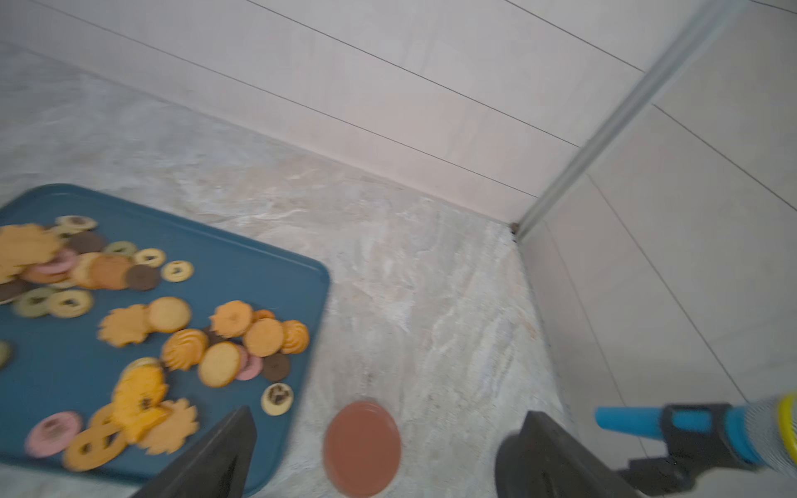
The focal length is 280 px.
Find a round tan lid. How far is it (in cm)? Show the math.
Position in the image: (363, 440)
Edges: (323, 449), (400, 449)
Span in the image = 400 − 323 = 77 px
Physical span ≈ 8.4 cm
Distance from the camera = focal length × physical span ÷ span in the image = 280 × 8.4 ÷ 77 = 30.5 cm
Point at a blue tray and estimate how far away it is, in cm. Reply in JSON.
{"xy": [64, 367], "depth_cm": 26.7}
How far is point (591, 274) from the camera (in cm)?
45.1
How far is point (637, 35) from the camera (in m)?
0.435
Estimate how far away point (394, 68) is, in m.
0.501
